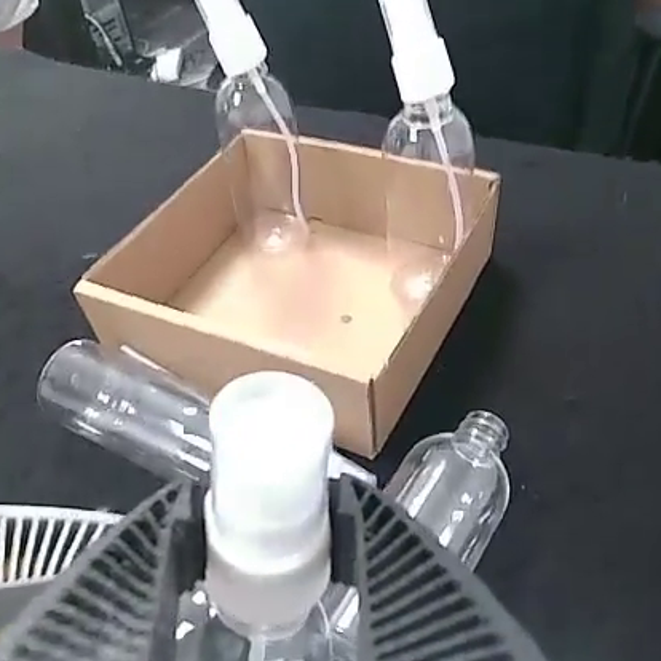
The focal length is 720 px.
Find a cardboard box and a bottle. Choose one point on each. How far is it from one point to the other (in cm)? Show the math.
Cardboard box: at (328, 312), depth ≈ 34.7 cm
Bottle: at (253, 102), depth ≈ 33.8 cm
Difference in the image plane ≈ 10.3 cm
Depth difference = 34.7 − 33.8 = 0.9 cm
Distance = √(difference in the image plane² + depth difference²) = √(10.3² + 0.9²) = 10.3 cm
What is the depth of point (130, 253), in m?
0.33
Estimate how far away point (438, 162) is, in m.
0.31
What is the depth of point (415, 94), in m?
0.30
